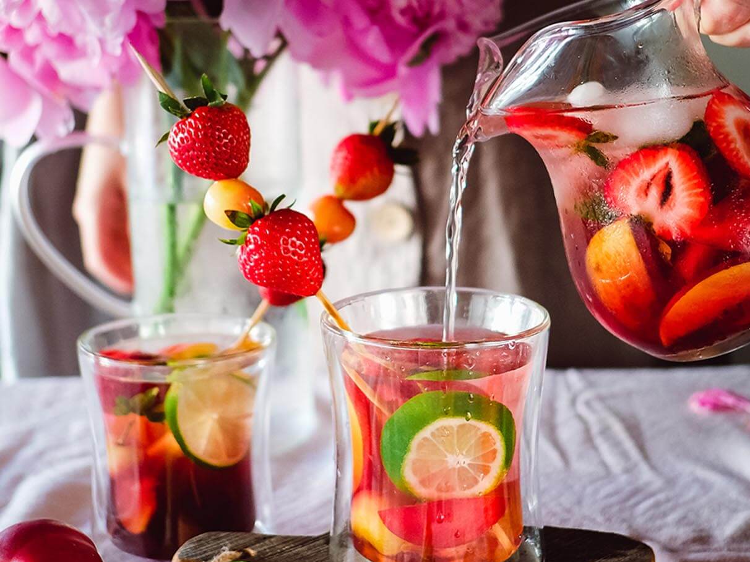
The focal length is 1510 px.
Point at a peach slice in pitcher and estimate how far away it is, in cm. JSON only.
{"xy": [723, 298], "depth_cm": 54.0}
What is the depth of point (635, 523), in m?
0.663
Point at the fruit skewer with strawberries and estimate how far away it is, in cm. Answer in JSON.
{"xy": [245, 208], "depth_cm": 55.2}
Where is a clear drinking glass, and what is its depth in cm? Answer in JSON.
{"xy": [437, 446], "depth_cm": 53.4}
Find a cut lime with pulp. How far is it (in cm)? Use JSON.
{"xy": [448, 445], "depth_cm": 53.4}
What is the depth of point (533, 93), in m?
0.539
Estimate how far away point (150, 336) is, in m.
0.666
